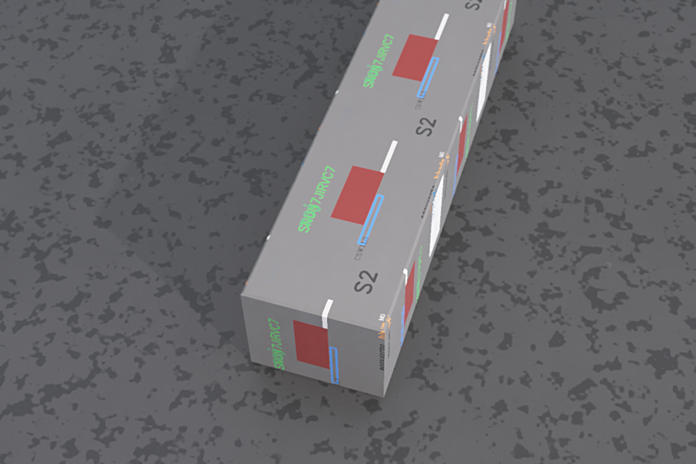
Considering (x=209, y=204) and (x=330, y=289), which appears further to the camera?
(x=209, y=204)

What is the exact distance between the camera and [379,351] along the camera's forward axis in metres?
0.312

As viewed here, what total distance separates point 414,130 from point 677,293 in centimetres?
10.3

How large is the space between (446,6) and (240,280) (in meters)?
0.125

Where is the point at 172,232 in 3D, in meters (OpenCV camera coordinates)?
(-0.061, 0.000, 0.376)

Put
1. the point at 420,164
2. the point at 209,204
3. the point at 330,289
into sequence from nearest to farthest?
the point at 330,289, the point at 420,164, the point at 209,204

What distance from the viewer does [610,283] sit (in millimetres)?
359

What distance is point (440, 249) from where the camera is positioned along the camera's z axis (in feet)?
1.210

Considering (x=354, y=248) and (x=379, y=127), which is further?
(x=379, y=127)

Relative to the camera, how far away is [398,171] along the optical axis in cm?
34.1

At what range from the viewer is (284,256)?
320mm

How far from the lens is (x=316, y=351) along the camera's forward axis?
0.324 metres

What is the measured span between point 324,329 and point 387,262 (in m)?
0.027

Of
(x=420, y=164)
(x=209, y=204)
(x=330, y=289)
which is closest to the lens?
(x=330, y=289)

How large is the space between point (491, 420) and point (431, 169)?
81 mm

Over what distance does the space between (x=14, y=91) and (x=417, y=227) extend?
0.187 metres

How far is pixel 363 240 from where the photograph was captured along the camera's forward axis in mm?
324

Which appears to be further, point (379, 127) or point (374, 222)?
point (379, 127)

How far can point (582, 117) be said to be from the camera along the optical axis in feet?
1.336

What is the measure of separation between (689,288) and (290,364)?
13.5cm

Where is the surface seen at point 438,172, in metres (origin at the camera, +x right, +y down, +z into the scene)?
(0.029, -0.019, 0.340)

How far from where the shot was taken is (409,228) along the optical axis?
0.326 metres

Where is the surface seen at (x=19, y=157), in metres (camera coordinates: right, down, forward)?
(-0.122, -0.028, 0.399)
